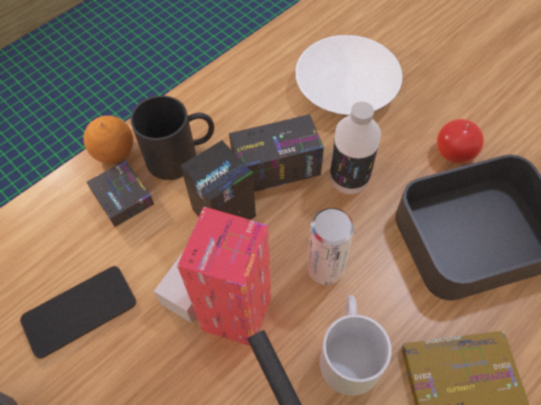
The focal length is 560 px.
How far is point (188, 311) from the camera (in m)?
0.73
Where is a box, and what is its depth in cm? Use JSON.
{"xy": [220, 182], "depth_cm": 74.1}
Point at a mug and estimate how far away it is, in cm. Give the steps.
Position in the image: (164, 123)
Edge pixels: (144, 162), (184, 106)
Size in the image = sqrt((184 - 144)^2 + (162 - 106)^2) = 69 px
Actual size ≈ 10.6 cm
Depth = focal length * actual size / size in the image = 560 * 10.6 / 69 = 86.0 cm
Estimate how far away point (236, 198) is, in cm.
77.2
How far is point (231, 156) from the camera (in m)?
0.76
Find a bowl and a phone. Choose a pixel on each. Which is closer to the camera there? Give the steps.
Bowl: at (348, 73), depth ≈ 99.2 cm
Phone: at (77, 311), depth ≈ 77.4 cm
Depths: 77.4 < 99.2
Closer: phone
